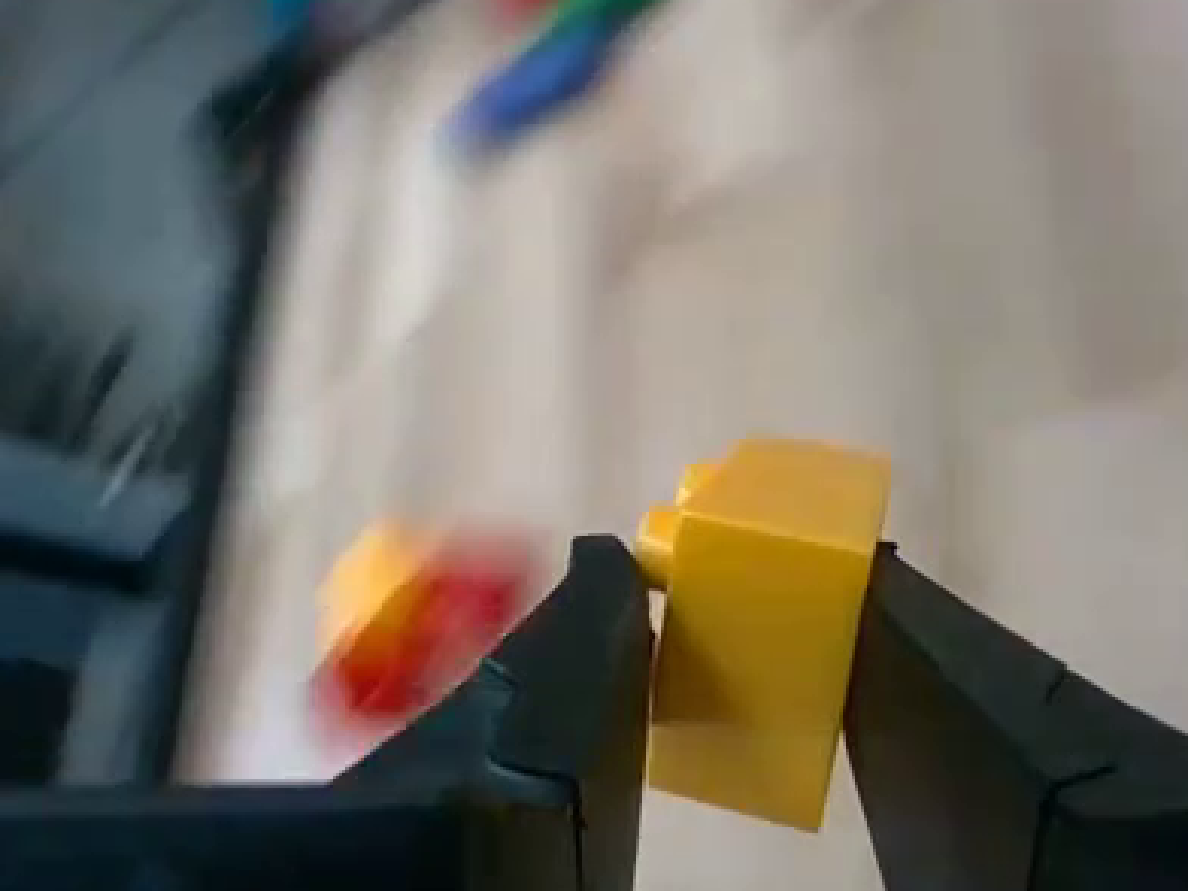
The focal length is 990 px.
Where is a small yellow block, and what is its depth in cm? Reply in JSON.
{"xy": [762, 625], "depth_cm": 9.4}
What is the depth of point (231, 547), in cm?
45.6
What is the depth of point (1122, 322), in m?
0.234
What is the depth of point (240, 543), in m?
0.452
